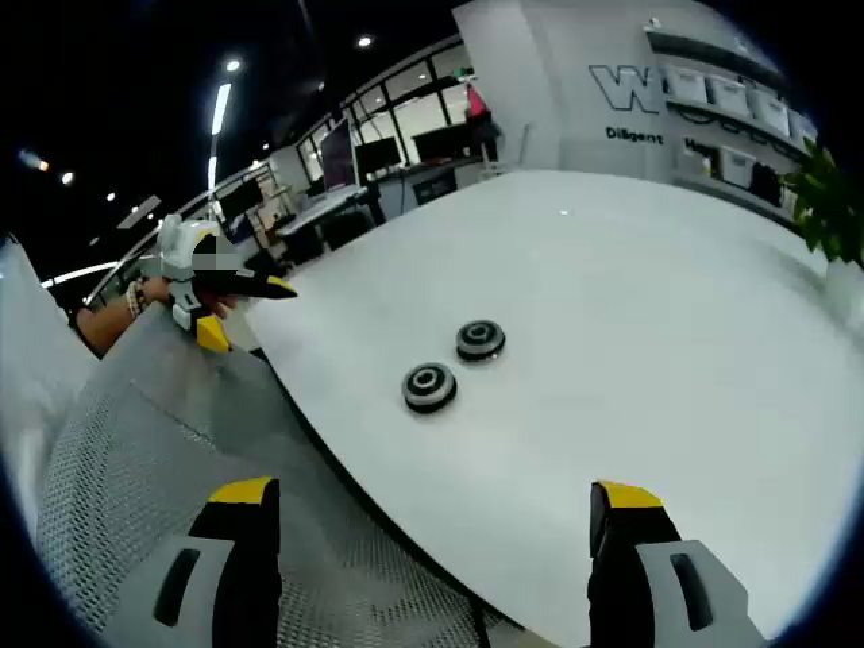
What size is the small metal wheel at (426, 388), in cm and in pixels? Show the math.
True size ≈ 4.2 cm
Edge pixels: (402, 388), (455, 388)
Apparent size = 455 - 402 = 53 px
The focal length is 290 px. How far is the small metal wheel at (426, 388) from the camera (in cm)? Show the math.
Distance = focal length * true size / apparent size = 290 * 4.2 / 53 = 23.0 cm
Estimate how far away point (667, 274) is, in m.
0.291
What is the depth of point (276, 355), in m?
0.309
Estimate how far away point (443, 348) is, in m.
0.266
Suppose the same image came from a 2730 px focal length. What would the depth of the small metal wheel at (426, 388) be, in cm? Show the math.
Distance = focal length * true size / apparent size = 2730 * 4.2 / 53 = 216.3 cm
